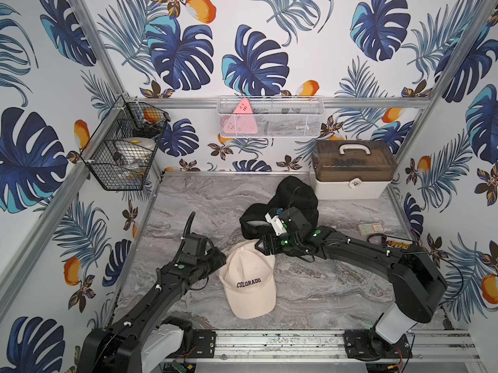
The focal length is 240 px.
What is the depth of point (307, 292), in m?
0.870
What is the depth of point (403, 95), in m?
0.943
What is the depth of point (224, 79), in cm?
89.7
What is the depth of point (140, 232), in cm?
106.8
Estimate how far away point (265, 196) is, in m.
1.151
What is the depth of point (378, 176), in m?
1.023
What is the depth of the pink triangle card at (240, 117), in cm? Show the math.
Edges: (240, 101), (240, 133)
True span ~ 11.6 cm
Span in pixels = 133 - 101 = 32 px
Distance = focal length * true span / span in pixels = 240 * 11.6 / 32 = 87.0 cm
